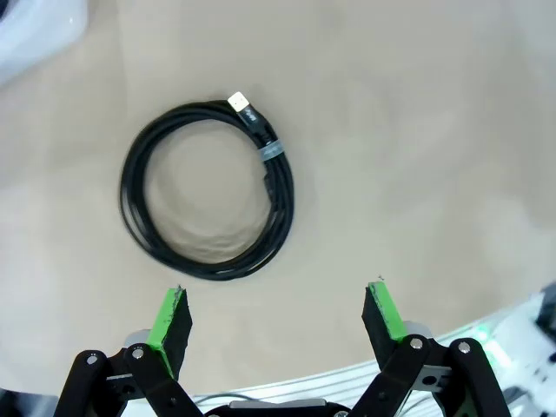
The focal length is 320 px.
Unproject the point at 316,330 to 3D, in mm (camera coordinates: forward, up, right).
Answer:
(320, -125, 42)

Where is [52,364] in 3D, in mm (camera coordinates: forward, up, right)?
(296, -194, -288)

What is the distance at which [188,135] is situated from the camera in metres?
0.253

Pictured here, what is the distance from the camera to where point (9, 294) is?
0.266 meters

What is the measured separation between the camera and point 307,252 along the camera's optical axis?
0.963 feet

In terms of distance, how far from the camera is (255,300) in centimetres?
30.0

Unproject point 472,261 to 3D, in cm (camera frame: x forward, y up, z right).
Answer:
(32.5, -5.7, 23.4)

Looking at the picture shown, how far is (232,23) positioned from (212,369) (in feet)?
1.148

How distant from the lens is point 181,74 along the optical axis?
0.782 feet

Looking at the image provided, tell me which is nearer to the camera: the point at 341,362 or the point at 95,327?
the point at 95,327

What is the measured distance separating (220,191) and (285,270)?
0.317ft

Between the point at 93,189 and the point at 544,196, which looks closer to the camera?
the point at 93,189

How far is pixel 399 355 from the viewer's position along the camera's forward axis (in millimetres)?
88

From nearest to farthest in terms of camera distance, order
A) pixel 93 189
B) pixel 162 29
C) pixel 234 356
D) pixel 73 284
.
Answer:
pixel 162 29
pixel 93 189
pixel 73 284
pixel 234 356

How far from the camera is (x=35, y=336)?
0.283m

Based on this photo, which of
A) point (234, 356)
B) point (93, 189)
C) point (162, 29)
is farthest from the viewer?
point (234, 356)

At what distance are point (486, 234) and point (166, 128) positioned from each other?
0.363 metres

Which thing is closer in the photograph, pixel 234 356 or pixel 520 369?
pixel 234 356

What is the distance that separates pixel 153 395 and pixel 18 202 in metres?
0.291

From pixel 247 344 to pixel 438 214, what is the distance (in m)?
0.245

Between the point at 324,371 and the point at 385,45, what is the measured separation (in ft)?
1.169

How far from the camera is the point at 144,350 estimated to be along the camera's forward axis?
0.303ft

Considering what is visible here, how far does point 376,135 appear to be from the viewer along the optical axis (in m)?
0.272
